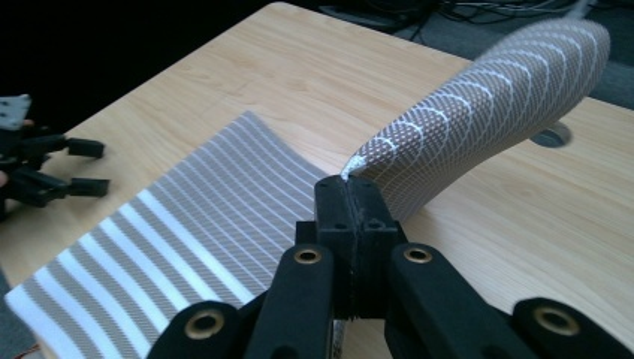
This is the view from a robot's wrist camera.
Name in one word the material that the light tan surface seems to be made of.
Wood
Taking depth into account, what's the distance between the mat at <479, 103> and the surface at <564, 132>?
32.5 cm
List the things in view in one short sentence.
A patterned mat, a table, black gripper parts and some cables are in view.
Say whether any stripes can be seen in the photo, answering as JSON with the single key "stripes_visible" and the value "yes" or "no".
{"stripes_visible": "yes"}
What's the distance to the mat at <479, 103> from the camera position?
13.9 cm
